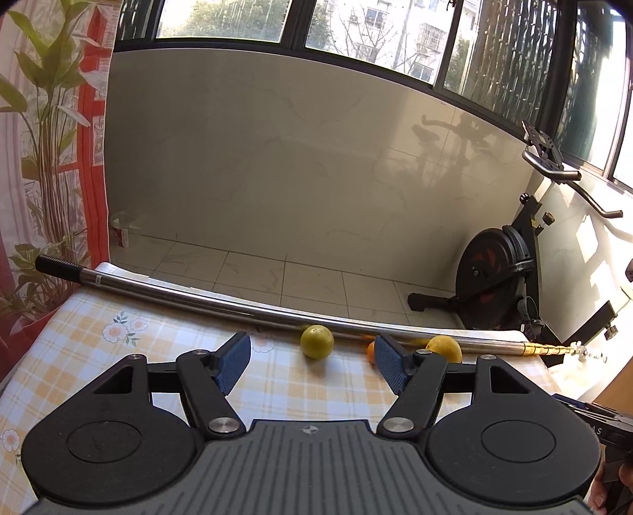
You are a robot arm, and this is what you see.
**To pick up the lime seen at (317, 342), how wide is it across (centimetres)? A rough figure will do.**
4cm

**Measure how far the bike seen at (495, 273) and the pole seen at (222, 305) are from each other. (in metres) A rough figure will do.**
1.11m

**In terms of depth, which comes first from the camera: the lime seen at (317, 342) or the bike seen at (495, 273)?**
the lime

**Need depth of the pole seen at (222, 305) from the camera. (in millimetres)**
398mm

